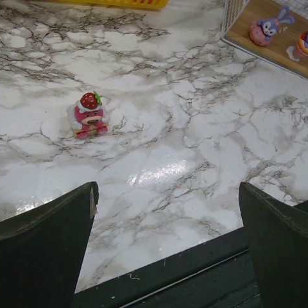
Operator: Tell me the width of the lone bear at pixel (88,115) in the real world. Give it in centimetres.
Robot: 4.8 cm
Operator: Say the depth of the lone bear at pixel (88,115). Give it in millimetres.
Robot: 322 mm
